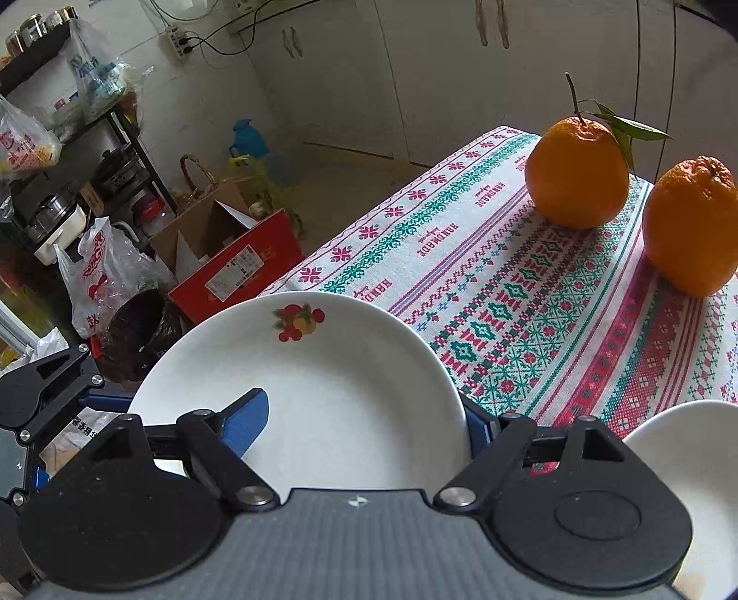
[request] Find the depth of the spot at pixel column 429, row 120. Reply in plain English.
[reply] Approximately 97.2 centimeters.
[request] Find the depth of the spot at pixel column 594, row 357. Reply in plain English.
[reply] Approximately 15.5 centimeters.
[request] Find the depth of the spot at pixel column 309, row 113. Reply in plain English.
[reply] Approximately 134.2 centimeters.
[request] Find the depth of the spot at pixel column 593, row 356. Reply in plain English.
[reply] Approximately 15.5 centimeters.
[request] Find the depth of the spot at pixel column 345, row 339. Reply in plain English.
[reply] Approximately 16.2 centimeters.
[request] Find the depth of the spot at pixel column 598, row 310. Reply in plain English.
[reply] Approximately 17.0 centimeters.
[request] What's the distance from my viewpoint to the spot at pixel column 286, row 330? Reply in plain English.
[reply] 17.4 centimeters from the camera.
